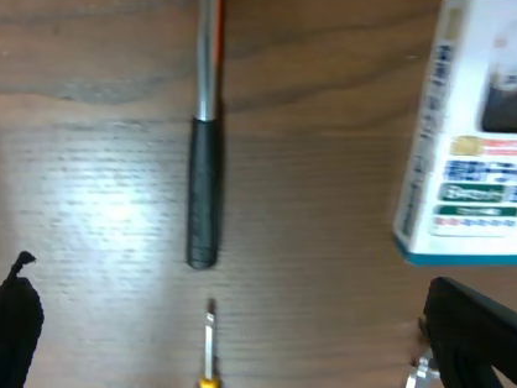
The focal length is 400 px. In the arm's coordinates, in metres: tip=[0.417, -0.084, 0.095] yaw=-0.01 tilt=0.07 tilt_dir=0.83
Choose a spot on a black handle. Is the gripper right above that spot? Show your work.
Black handle: pixel (205, 129)
Where the gripper would land: (219, 161)
Gap right in the picture: about -0.006 m
Gap up in the picture: about 0.017 m
Picture right, in the arm's axes = (cos(yaw), sin(yaw)) = (cos(-0.01), sin(-0.01)) = (1.000, -0.010)
Picture up, in the arm's axes = (-sin(yaw), cos(yaw)) = (0.010, 1.000)
Move = gap right * picture right + gap up * picture up = -0.006 * (1.000, -0.010) + 0.017 * (0.010, 1.000) = (-0.006, 0.017) m
Target = tip + move = (0.417, -0.084) + (-0.006, 0.017) = (0.411, -0.067) m
Length of the move = sqrt((-0.006)^2 + 0.017^2) = 0.018 m
Lined up (within 0.02 m)? 0.018 < 0.02, so yes
